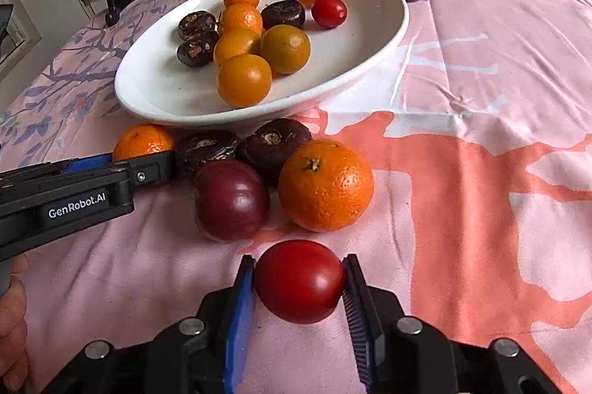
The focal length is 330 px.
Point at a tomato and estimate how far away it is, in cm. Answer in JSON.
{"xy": [300, 280], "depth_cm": 10.4}
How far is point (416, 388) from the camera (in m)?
0.05
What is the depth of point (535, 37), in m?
0.22
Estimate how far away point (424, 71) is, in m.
0.22
